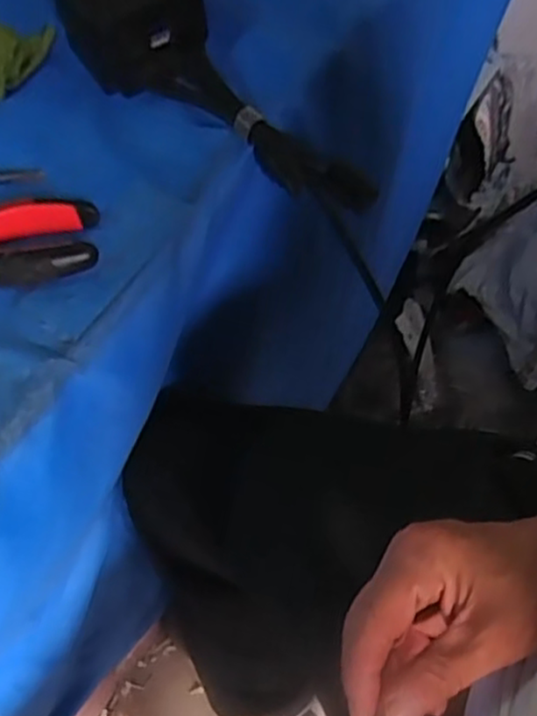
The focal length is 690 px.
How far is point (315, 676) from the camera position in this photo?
2.130ft

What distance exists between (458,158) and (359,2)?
0.484m

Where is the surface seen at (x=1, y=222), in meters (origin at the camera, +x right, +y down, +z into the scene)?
(-0.152, -0.069, 0.430)

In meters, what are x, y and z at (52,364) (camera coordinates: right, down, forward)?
(-0.117, 0.008, 0.385)

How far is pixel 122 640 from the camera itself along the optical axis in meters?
0.708

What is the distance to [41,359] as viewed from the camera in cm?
38.6

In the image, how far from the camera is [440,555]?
277 mm

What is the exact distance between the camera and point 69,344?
1.290 ft

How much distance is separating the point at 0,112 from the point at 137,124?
91mm

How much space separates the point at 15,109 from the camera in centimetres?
50.3

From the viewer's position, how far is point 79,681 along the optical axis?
0.665 meters

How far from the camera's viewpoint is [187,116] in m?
0.486

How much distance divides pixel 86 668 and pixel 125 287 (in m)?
0.457

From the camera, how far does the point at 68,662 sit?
622 mm

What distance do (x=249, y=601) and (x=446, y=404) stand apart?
0.491 metres

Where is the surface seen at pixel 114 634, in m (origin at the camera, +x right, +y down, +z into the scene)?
(-0.168, 0.299, 0.695)

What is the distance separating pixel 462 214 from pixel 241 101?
1.707ft
